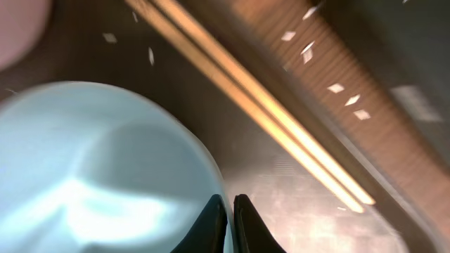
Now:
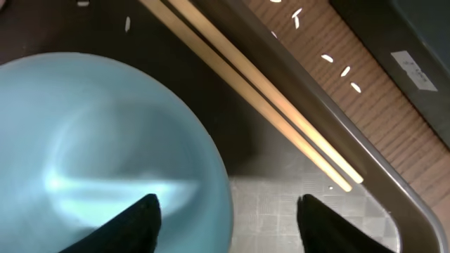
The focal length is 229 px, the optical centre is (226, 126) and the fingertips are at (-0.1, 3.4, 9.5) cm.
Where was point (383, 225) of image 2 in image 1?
[393, 245]
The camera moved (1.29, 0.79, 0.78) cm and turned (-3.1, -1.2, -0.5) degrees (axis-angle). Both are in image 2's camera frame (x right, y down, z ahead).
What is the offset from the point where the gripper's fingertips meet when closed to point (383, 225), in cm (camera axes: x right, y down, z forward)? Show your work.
In image 1: (393, 245)
Lens distortion: small
Corrected for the turn = (393, 245) rotated by (3.1, 1.2, 0.5) degrees = (395, 233)
Parallax in x = 395 − 383 = 12 px
Pixels from centre = 395 − 226 = 169 px
Depth = (focal length × move right − pixels from centre × move ahead) ÷ parallax = (229 × 1.29 − 169 × 0.78) ÷ 12 = (295.41 − 131.82) ÷ 12 = 163.59 ÷ 12 = 13.6 cm
Right of the camera ≈ 9.5 cm
Down from the camera ≈ 6.0 cm
From the fingertips = (right, down, depth) − fingertips = (9.5, 6.0, 13.6) − (-0.1, 3.4, 9.5) = (9.6, 2.6, 4.1) cm
If I closed now, would that point be between the fingertips? no
